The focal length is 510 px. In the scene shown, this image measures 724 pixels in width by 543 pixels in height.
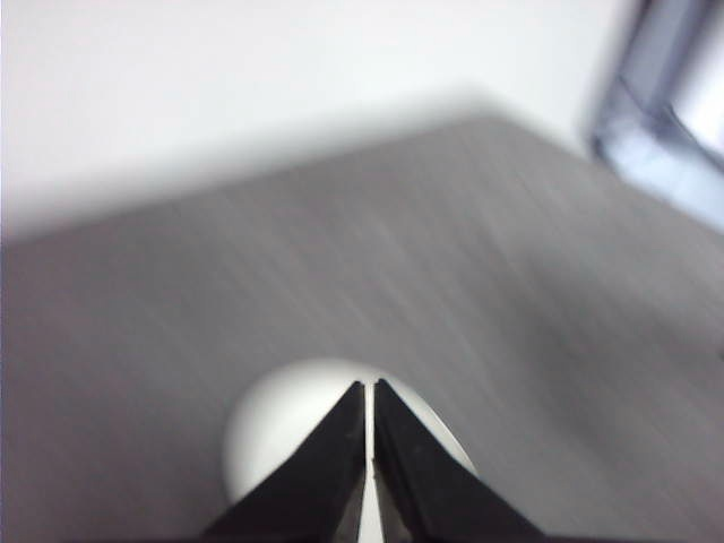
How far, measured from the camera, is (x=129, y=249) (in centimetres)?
65.3

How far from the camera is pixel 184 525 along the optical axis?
0.41m

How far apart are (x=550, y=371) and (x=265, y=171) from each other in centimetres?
53.0

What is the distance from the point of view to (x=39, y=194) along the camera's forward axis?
644mm

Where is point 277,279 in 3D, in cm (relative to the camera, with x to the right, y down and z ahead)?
(-11.8, 1.0, 65.3)

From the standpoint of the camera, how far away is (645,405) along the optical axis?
0.58 m

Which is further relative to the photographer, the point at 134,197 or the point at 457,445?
the point at 134,197

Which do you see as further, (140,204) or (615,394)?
(140,204)

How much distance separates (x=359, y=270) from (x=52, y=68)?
423 millimetres

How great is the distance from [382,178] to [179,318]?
0.44 metres

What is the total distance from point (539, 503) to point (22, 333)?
535mm

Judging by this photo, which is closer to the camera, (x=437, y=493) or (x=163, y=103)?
(x=437, y=493)

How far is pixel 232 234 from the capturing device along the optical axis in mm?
707

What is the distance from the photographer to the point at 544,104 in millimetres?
1195

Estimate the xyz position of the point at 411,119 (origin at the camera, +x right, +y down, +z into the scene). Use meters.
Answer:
(0.082, -0.308, 1.033)

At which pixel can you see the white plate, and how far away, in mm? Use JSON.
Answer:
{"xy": [277, 434], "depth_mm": 481}

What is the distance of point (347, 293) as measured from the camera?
650 mm

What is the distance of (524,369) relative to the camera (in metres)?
0.59
